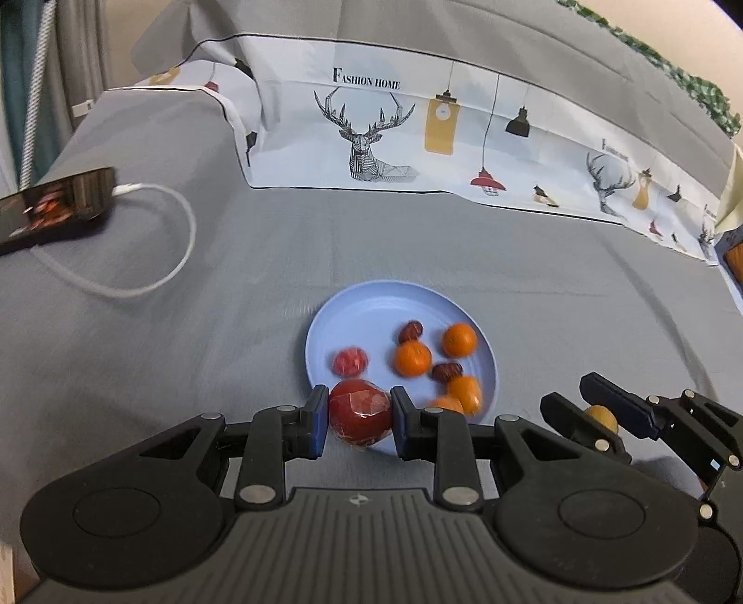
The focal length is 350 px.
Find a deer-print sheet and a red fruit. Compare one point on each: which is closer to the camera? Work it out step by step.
Deer-print sheet: pixel (331, 114), depth ≈ 54.2 cm
Red fruit: pixel (360, 410), depth ≈ 12.5 cm
Comparison: 12.5 < 54.2
Answer: red fruit
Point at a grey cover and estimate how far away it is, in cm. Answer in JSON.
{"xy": [537, 42], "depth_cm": 46.2}
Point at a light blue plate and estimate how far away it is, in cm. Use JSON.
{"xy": [367, 315], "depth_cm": 37.2}
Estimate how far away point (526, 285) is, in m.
0.46
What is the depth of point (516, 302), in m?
0.44
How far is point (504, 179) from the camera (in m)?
0.63
